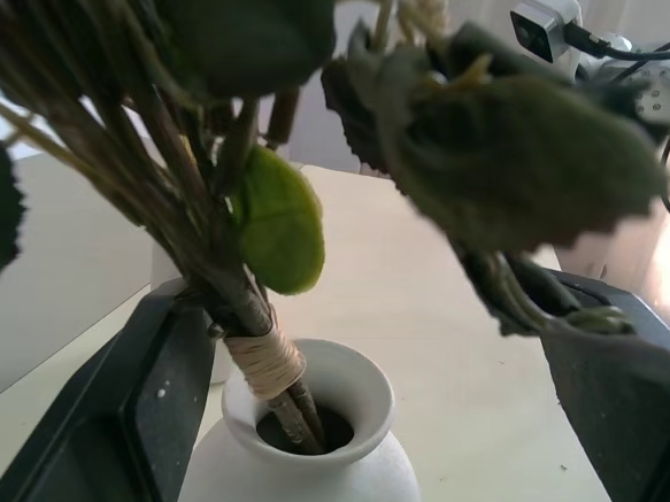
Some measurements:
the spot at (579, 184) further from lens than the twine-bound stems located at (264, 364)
Nope.
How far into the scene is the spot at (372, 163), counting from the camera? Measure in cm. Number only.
7.6
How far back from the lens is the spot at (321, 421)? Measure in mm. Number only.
144
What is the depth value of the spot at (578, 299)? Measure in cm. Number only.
8.0
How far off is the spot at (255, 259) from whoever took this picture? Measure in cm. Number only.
7.5
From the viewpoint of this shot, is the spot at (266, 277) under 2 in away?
Nope.
